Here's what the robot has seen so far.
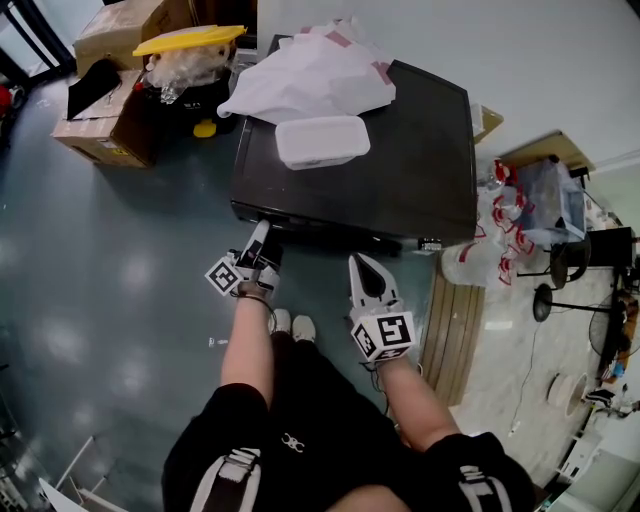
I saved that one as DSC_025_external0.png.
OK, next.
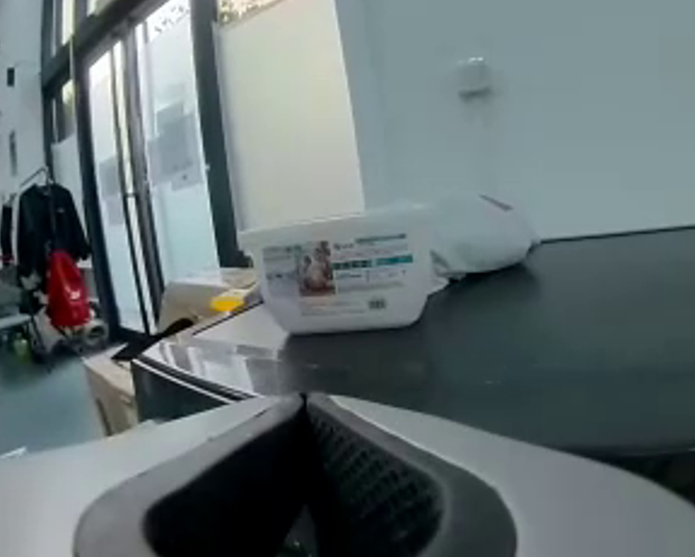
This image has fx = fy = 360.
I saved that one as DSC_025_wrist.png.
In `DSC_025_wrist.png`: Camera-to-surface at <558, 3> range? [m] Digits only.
0.72

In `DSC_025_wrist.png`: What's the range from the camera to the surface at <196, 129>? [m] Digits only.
1.81

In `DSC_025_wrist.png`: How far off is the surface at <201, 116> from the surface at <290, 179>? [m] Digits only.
0.67

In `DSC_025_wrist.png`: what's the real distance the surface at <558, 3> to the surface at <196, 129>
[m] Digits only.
1.79

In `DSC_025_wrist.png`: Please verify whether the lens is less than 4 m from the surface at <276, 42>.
Yes

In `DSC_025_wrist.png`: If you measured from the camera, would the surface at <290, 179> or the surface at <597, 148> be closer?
surface at <597, 148>

